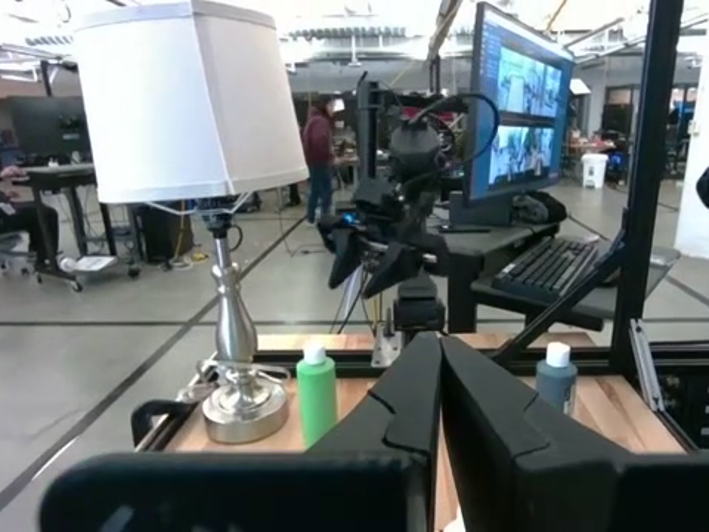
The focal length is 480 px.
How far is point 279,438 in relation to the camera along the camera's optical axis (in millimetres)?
600

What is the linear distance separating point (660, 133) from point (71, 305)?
3.248 meters

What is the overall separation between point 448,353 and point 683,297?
345.3cm

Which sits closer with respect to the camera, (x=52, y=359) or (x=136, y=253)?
(x=52, y=359)

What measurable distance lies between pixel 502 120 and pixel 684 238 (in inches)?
135.02

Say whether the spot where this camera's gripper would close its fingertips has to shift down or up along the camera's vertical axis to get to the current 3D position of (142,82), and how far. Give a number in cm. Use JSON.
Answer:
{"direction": "up", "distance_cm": 19.6}

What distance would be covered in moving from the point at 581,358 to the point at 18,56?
18.152ft

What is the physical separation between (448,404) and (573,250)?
1.178 m

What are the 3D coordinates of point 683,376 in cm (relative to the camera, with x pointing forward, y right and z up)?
(74.2, 54.5, -18.3)

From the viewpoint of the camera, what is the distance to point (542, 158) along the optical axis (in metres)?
1.322

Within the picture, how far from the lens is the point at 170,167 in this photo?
19.95 inches

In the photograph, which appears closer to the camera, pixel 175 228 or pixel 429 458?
pixel 429 458

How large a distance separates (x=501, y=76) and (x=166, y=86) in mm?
763

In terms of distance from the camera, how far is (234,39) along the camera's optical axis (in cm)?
49.5

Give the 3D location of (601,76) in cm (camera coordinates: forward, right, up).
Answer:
(432.5, 233.9, 179.8)

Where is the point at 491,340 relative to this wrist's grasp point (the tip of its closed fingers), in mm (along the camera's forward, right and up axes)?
(668, 208, -104)

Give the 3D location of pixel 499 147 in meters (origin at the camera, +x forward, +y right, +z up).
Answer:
(1.077, 0.335, 0.274)

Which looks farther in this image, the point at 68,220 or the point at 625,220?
the point at 68,220

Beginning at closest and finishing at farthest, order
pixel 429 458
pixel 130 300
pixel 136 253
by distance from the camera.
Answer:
pixel 429 458 → pixel 130 300 → pixel 136 253

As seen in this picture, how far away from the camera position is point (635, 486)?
34 millimetres

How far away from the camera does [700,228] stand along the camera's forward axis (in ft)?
11.489

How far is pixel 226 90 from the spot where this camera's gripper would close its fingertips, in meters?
0.456

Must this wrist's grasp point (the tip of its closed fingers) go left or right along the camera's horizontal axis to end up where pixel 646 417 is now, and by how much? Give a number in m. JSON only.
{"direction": "right", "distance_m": 0.375}

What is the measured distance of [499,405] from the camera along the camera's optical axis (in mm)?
70

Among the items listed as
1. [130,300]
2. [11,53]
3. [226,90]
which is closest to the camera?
[226,90]

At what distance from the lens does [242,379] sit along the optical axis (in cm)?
67.1

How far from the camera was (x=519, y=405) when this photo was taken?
0.070 m
